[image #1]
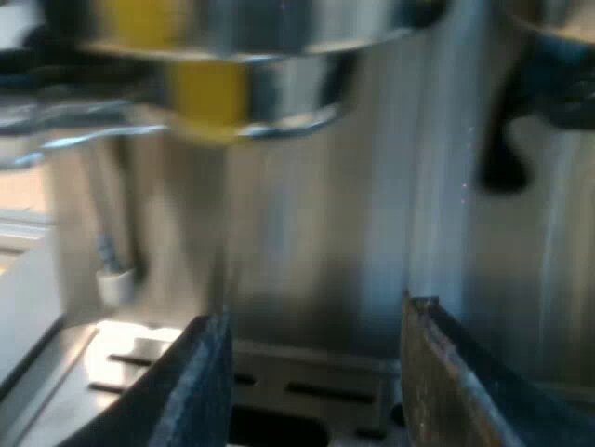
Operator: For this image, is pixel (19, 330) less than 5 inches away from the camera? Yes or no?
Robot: no
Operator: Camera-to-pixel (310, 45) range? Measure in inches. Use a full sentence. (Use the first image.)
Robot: The distance from the camera to pixel (310, 45) comes out to 4.4 inches.
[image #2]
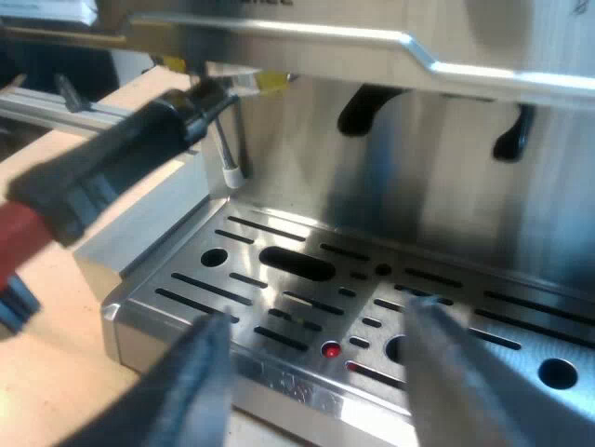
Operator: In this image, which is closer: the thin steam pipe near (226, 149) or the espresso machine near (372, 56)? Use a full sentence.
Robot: When the thin steam pipe near (226, 149) and the espresso machine near (372, 56) are compared by distance to the camera, the closer is the espresso machine.
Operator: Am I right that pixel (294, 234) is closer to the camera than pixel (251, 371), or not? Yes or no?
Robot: no
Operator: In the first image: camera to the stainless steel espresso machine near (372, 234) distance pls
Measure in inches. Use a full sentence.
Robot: The stainless steel espresso machine near (372, 234) sits 8.6 inches from the camera.
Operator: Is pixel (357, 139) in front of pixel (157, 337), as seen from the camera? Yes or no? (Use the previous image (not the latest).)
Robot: yes
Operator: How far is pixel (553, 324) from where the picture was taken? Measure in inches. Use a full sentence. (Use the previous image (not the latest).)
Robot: Along the camera's viewing axis, pixel (553, 324) is 8.8 inches out.
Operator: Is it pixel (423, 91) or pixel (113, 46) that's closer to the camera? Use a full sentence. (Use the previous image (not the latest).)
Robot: Between pixel (423, 91) and pixel (113, 46), the one closer to the camera is pixel (113, 46).
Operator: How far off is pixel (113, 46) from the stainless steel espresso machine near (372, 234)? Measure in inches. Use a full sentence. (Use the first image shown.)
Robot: The straight-line distance between the stainless steel espresso machine near (372, 234) and pixel (113, 46) is 5.0 inches.
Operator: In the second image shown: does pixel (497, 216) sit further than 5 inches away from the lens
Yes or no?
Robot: yes
